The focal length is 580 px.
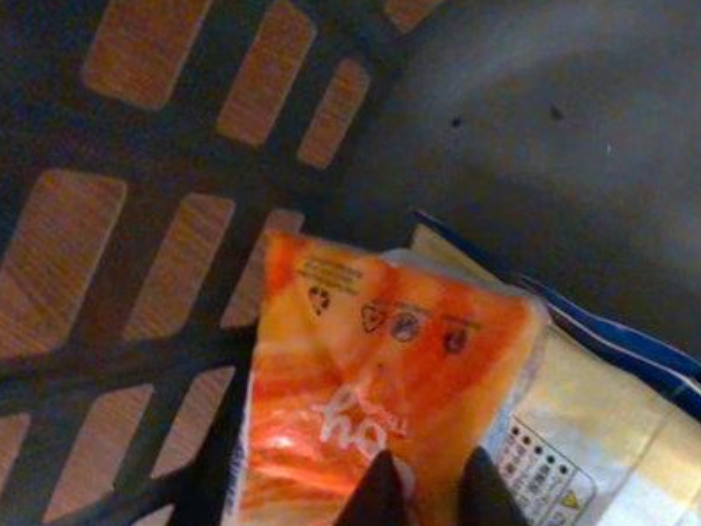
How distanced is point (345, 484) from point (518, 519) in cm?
3.2

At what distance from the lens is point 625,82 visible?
4.32 inches

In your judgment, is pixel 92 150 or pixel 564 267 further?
pixel 564 267

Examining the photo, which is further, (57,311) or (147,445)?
(147,445)

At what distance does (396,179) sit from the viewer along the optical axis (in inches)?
4.95

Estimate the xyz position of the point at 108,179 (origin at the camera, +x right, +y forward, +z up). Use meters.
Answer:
(-0.029, 0.076, 0.010)

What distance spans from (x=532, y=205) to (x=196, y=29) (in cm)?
7.4

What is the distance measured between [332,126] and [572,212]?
0.052 metres

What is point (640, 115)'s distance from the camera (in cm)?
11.0

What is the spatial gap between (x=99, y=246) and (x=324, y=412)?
0.134 ft

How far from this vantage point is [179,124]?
0.264 feet

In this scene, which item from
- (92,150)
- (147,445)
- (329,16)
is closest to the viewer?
(92,150)

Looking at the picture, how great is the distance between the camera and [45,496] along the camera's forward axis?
0.096 m

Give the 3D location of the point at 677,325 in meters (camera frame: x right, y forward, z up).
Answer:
(0.067, 0.109, -0.013)

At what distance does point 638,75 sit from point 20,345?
11.4 cm

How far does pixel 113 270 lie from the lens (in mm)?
85

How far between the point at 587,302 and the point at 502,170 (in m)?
0.034

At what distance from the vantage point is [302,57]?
9.4cm

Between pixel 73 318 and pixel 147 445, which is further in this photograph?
pixel 147 445

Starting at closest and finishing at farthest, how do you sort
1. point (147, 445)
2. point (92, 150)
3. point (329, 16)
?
point (92, 150), point (329, 16), point (147, 445)

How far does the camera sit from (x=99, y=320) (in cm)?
8.7

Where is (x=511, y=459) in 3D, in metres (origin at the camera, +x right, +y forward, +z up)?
(0.028, 0.096, -0.034)

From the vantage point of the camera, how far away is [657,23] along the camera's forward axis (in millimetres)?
105
